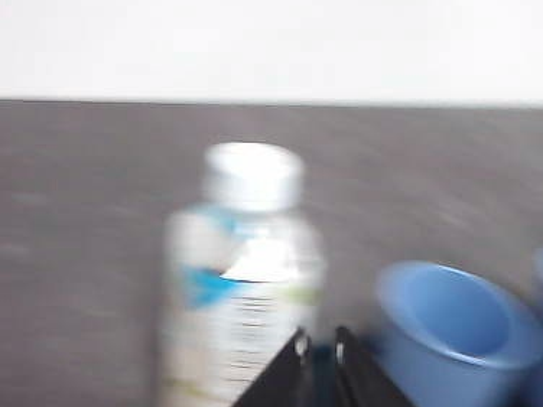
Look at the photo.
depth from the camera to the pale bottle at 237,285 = 0.26 m.
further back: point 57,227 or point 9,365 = Point 57,227.
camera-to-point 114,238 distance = 0.56 m.
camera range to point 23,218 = 0.56 m.
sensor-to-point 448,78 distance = 0.95 m.
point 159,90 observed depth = 0.80 m.
